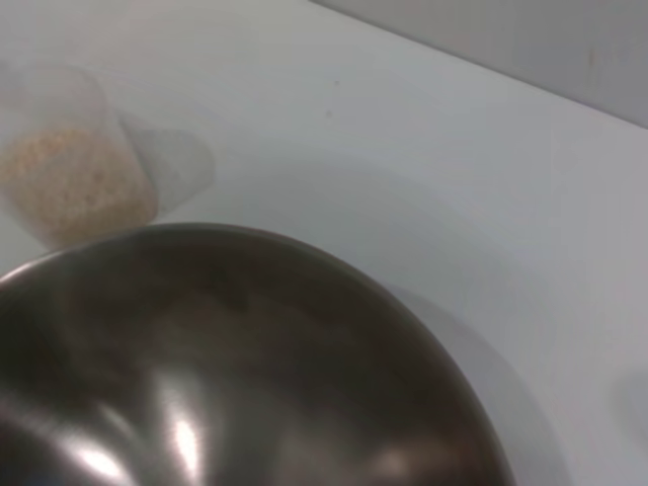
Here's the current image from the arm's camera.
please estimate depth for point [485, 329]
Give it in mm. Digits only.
281
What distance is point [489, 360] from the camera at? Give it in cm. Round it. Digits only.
27
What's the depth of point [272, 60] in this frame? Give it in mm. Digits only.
383
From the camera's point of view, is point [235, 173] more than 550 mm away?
No.
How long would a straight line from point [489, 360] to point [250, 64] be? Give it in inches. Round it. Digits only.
9
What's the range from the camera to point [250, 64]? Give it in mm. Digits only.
383
